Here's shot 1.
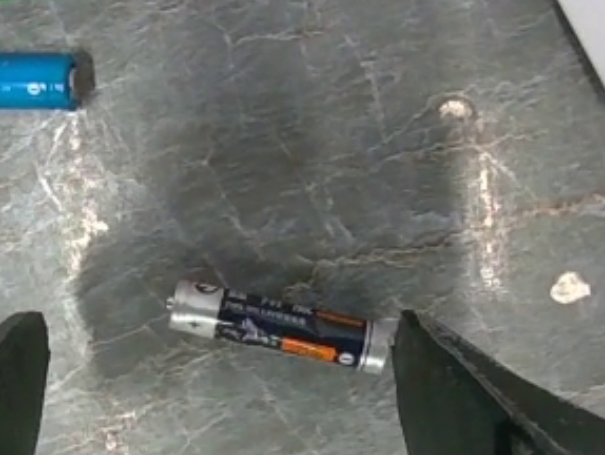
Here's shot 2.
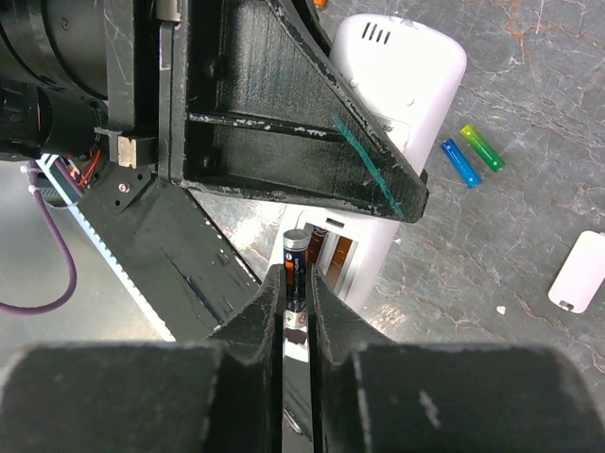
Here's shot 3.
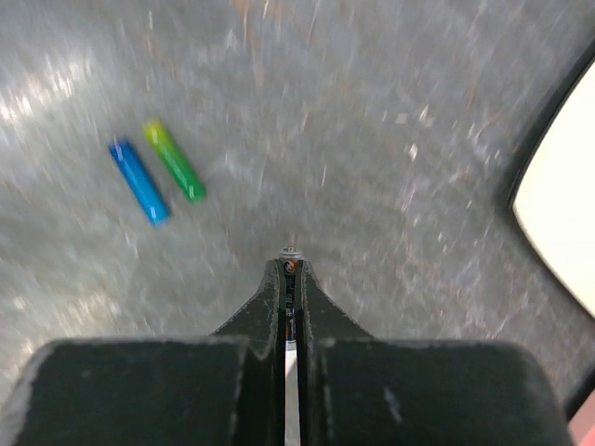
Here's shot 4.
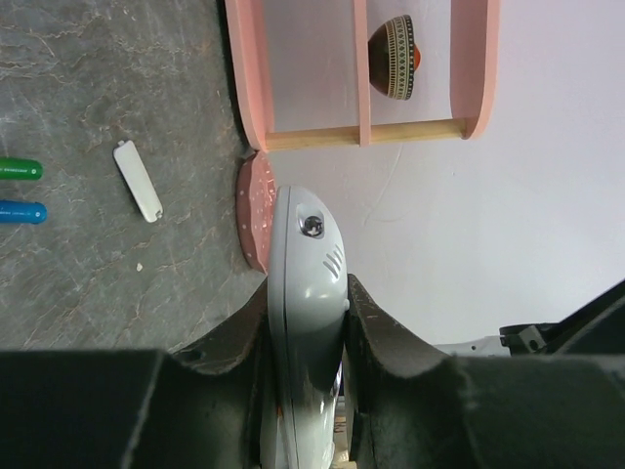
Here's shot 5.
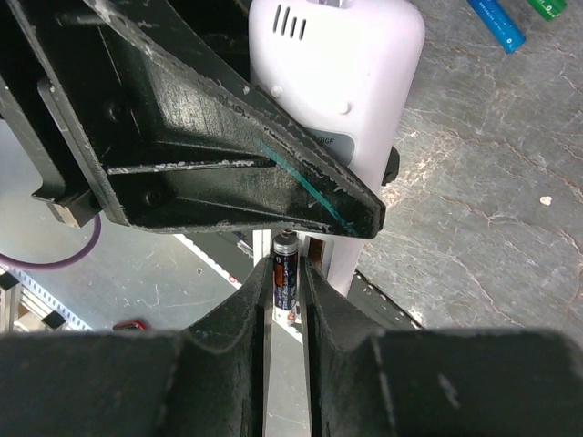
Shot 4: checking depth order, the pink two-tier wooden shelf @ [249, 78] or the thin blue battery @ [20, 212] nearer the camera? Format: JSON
{"value": "thin blue battery"}

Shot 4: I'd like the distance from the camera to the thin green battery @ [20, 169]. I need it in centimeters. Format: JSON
{"value_cm": 17.6}

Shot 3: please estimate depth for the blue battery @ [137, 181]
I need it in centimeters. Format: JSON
{"value_cm": 17.2}

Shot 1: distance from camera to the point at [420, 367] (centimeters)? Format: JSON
{"value_cm": 13.4}

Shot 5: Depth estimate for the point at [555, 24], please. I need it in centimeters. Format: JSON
{"value_cm": 19.3}

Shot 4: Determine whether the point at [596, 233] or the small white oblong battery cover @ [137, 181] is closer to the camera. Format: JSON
{"value": "small white oblong battery cover @ [137, 181]"}

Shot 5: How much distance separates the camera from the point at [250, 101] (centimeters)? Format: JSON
{"value_cm": 8.8}

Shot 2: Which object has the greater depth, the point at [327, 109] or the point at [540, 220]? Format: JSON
{"value": "point at [540, 220]"}

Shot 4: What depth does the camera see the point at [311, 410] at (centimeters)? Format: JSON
{"value_cm": 9.8}

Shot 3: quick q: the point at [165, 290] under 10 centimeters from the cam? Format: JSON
{"value": false}

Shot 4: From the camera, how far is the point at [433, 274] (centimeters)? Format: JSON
{"value_cm": 80.3}

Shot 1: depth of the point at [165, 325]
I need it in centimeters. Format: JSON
{"value_cm": 16.7}

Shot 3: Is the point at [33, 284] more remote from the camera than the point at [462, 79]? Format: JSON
{"value": false}

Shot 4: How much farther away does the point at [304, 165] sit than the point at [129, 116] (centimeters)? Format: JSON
{"value_cm": 48.4}

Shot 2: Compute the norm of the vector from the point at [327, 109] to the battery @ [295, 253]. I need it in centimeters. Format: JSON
{"value_cm": 5.1}

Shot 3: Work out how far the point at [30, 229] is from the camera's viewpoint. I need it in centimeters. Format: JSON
{"value_cm": 16.8}

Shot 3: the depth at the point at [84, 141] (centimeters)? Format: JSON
{"value_cm": 17.0}

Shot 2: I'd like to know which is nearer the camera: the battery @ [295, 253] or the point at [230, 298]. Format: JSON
{"value": "battery @ [295, 253]"}

